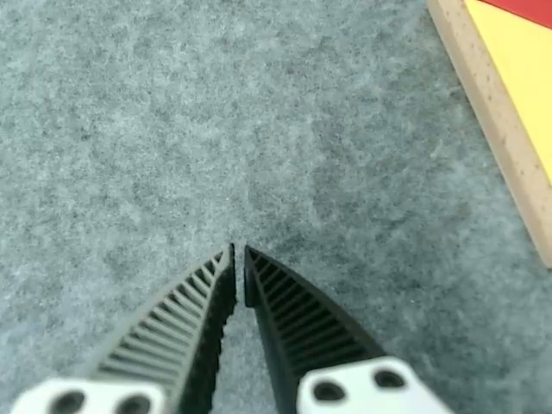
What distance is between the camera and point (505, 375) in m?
0.13

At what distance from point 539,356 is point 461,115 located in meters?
0.08

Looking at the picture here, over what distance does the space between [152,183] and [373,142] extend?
0.07 metres

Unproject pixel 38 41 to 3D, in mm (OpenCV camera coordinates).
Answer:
(-78, -55, 135)

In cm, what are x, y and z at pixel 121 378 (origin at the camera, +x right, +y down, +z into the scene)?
(-2.5, 3.0, 6.6)

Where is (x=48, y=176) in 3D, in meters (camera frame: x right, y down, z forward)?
(-0.072, -0.008, 0.130)

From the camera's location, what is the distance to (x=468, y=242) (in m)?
0.13

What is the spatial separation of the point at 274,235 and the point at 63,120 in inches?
3.17

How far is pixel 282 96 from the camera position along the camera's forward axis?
0.438 ft

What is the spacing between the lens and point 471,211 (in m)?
0.13

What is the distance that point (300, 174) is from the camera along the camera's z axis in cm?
13.1

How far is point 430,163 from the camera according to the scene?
0.13 m

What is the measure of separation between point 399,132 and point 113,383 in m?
0.11

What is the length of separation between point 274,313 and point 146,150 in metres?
0.07

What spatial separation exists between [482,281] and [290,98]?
87mm

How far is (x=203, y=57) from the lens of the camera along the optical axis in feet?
0.44

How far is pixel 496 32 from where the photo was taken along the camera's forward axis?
0.408 ft

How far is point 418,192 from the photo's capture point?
5.13 inches
